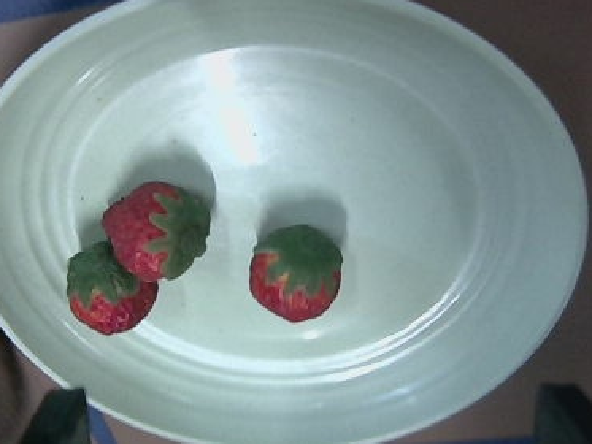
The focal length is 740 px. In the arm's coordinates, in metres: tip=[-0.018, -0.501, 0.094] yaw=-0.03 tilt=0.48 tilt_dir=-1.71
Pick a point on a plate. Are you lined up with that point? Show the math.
Plate: at (330, 105)
Spot straight below the gripper: (313, 157)
Error right in the image ≈ 0.005 m
Error up in the image ≈ 0.020 m
Image right, in the arm's axes = (cos(yaw), sin(yaw)) = (cos(-0.03), sin(-0.03)) = (1.000, -0.030)
Image up, in the arm's axes = (-sin(yaw), cos(yaw)) = (0.030, 1.000)
Move = error right × image right + error up × image up = 0.005 × (1.000, -0.030) + 0.020 × (0.030, 1.000) = (0.006, 0.020) m
Target = tip + move = (-0.018, -0.501) + (0.006, 0.020) = (-0.012, -0.481) m
Length of the move = √(0.006² + 0.020²) = 0.021 m
Lined up (within 0.02 m)? 0.021 ≥ 0.02, so no
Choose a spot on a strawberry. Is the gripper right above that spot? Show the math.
Strawberry: at (157, 225)
Spot straight below the gripper: (313, 157)
Error right in the image ≈ -0.046 m
Error up in the image ≈ -0.010 m
Image right, in the arm's axes = (cos(yaw), sin(yaw)) = (cos(-0.03), sin(-0.03)) = (1.000, -0.030)
Image up, in the arm's axes = (-sin(yaw), cos(yaw)) = (0.030, 1.000)
Move = error right × image right + error up × image up = -0.046 × (1.000, -0.030) + (-0.010) × (0.030, 1.000) = (-0.046, -0.009) m
Target = tip + move = (-0.018, -0.501) + (-0.046, -0.009) = (-0.064, -0.510) m
Length of the move = √((-0.046)² + (-0.009)²) = 0.047 m
Lined up (within 0.02 m)? 0.047 ≥ 0.02, so no
